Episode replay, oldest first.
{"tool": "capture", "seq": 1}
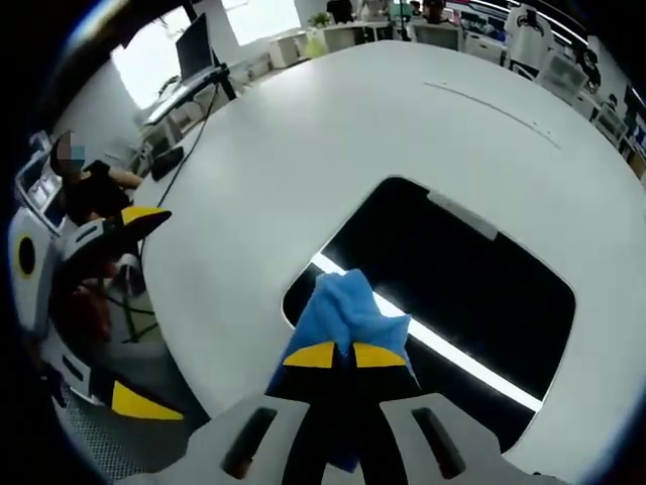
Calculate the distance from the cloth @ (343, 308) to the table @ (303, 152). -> 8.0 inches.
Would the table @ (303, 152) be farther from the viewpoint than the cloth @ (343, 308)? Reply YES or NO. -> YES.
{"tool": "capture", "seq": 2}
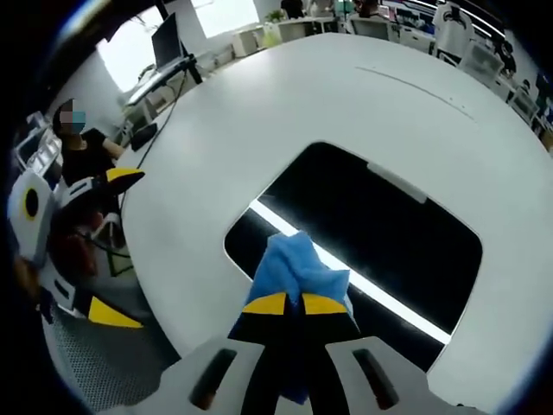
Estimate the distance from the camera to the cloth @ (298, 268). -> 4.7 inches.
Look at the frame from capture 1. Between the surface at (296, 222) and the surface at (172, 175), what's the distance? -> 13.6 inches.
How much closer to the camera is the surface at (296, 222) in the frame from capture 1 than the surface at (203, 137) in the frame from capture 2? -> 3.0 inches.
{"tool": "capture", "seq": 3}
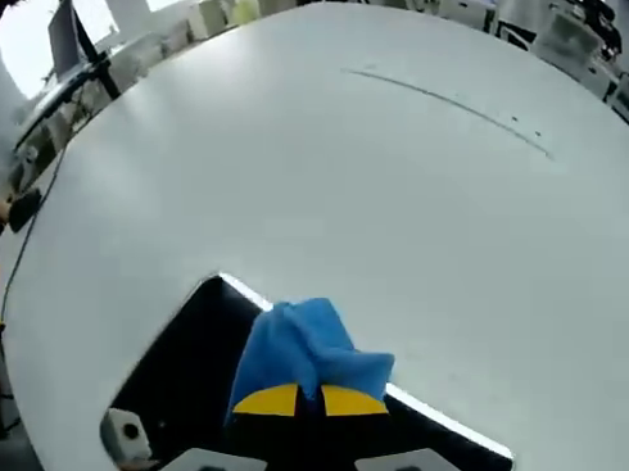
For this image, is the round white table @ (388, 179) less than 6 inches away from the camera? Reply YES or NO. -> NO.
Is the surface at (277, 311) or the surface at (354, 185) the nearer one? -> The surface at (277, 311).
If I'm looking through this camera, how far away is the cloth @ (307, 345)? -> 4.6 inches.
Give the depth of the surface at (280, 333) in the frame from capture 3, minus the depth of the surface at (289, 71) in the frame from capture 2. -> -8.6 inches.
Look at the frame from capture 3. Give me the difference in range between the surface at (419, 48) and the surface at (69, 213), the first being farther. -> 5.1 inches.
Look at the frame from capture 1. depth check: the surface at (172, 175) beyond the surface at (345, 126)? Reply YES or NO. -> YES.
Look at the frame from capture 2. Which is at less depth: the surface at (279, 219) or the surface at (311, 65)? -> The surface at (279, 219).
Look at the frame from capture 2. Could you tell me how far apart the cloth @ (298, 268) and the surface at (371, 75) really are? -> 16.2 inches.
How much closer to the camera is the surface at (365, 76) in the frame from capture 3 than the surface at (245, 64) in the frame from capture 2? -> 6.2 inches.
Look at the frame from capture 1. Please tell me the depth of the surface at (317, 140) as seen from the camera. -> 9.9 inches.
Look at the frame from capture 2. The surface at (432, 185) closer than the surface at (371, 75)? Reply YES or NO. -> YES.
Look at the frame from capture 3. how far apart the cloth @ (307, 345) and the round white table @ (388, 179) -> 5.5 inches.
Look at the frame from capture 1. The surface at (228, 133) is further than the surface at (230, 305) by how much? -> 6.4 inches.
